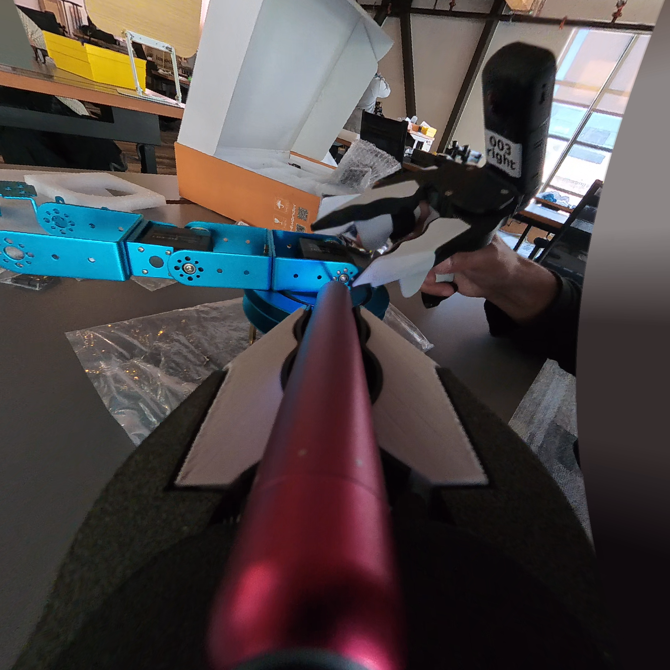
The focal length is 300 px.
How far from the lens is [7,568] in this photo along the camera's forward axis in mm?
128

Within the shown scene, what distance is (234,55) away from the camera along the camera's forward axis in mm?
388

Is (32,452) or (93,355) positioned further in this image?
(93,355)

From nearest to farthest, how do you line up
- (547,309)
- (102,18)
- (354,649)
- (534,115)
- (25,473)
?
(354,649), (25,473), (534,115), (547,309), (102,18)

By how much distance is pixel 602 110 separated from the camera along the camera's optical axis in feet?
14.309

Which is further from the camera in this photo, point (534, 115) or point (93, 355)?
point (93, 355)

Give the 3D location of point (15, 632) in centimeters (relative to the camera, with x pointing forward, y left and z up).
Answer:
(11.6, 12.4, -11.5)

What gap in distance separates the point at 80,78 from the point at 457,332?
1.581 meters

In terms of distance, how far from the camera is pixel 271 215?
0.470 metres

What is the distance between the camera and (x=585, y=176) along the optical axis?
4.700 metres

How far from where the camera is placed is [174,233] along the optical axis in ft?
0.689

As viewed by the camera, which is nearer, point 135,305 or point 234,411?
point 234,411

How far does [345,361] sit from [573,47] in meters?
6.912

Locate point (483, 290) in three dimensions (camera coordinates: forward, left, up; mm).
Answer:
(314, -156, 46)

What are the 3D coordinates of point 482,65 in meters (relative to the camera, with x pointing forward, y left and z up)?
(4.986, -2.448, 4.473)

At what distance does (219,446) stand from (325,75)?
79.1 cm

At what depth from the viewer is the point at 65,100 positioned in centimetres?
97.0

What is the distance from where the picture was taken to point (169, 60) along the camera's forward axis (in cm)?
480.2

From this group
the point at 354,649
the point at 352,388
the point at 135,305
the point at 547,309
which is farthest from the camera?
the point at 547,309

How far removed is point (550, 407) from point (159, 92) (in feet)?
18.835

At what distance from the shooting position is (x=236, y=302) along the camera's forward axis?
1.059 feet

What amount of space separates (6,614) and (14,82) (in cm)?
125.2

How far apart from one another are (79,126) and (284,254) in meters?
1.206
